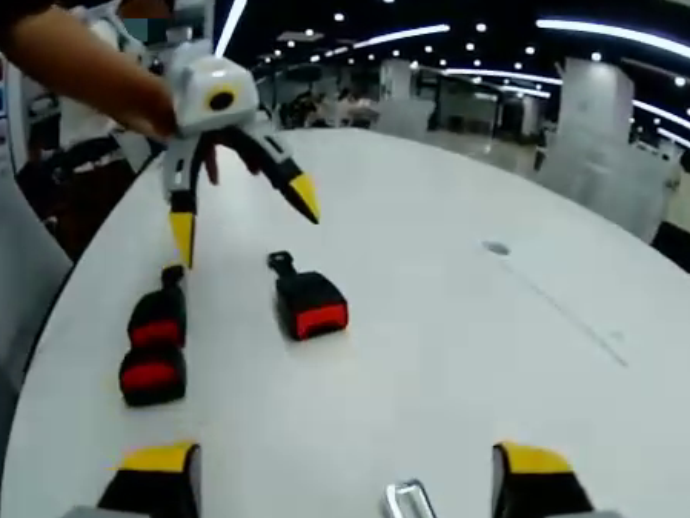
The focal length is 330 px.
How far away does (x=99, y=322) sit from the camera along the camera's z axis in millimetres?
267

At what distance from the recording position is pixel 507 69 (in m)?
4.793

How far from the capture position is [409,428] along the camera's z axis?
189 millimetres

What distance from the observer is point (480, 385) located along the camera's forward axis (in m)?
0.221

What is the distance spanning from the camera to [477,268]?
0.384 m

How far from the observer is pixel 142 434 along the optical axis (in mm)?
166

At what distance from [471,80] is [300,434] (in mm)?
6749

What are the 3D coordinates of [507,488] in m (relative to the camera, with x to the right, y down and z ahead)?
(0.042, 0.055, 0.058)

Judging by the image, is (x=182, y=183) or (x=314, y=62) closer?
(x=182, y=183)

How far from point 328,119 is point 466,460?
5638mm

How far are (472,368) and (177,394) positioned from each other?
0.229 metres

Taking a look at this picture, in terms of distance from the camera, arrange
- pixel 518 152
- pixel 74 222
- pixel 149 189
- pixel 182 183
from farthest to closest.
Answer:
pixel 518 152 → pixel 74 222 → pixel 149 189 → pixel 182 183

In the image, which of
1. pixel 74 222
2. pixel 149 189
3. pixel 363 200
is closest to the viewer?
pixel 363 200

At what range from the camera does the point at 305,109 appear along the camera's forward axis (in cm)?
534.8

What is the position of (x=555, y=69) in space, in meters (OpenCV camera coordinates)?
(3.722, -3.545, 4.136)

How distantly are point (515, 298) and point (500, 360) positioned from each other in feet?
0.363

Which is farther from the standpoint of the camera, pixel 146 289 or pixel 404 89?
pixel 404 89

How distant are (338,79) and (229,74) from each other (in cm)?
677.3

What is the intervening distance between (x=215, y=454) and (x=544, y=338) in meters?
0.302

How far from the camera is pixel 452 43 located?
5120 mm

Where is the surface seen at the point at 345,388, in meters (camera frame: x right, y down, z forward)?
(0.000, 0.092, 0.219)

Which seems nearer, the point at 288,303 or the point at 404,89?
the point at 288,303

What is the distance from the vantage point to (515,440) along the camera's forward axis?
0.175 metres
